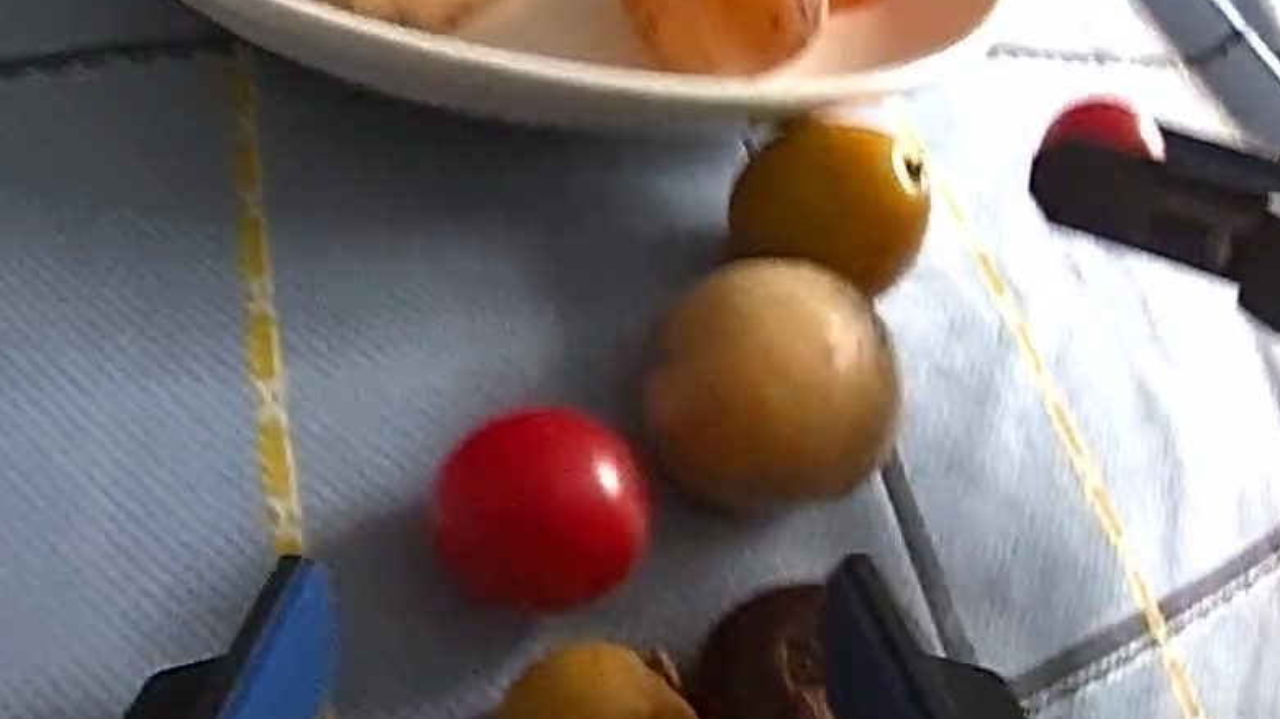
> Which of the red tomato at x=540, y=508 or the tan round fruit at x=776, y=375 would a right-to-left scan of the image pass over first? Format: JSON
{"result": "the tan round fruit"}
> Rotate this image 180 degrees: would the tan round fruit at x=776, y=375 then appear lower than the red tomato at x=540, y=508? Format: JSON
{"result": "yes"}
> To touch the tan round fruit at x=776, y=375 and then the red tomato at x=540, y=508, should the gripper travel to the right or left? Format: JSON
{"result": "left"}
